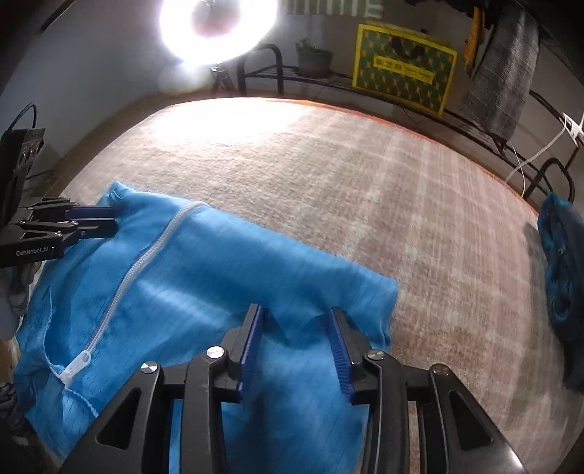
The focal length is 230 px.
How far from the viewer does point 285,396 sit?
0.348 ft

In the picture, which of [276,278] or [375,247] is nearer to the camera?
[276,278]

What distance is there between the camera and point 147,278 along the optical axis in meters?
0.149

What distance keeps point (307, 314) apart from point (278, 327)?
1.9 cm

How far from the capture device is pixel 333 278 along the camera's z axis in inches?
5.28

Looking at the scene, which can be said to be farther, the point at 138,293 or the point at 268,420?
the point at 138,293

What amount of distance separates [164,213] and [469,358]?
0.284m

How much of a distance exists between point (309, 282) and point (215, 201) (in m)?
0.128

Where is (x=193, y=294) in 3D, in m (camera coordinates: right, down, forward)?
(-0.066, 0.028, 0.139)

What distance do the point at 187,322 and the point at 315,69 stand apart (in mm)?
1015

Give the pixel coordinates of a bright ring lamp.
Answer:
(218,22)

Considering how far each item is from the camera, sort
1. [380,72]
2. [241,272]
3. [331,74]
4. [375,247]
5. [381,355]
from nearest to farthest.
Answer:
[381,355]
[241,272]
[375,247]
[380,72]
[331,74]

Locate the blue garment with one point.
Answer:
(204, 269)

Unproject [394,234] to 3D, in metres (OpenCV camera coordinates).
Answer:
(0.086, -0.016, 0.178)

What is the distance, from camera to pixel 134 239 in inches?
6.55

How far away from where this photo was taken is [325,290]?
13.2 centimetres

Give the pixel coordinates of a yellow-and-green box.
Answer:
[405,69]

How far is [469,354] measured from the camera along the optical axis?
0.126 m

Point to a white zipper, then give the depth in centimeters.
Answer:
(123, 280), 14.9 centimeters

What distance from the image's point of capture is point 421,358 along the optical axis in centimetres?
13.0

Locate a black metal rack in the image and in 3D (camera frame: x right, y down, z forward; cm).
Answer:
[328, 78], at (15.2, -73.7, 73.1)

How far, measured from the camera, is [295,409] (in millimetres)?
102
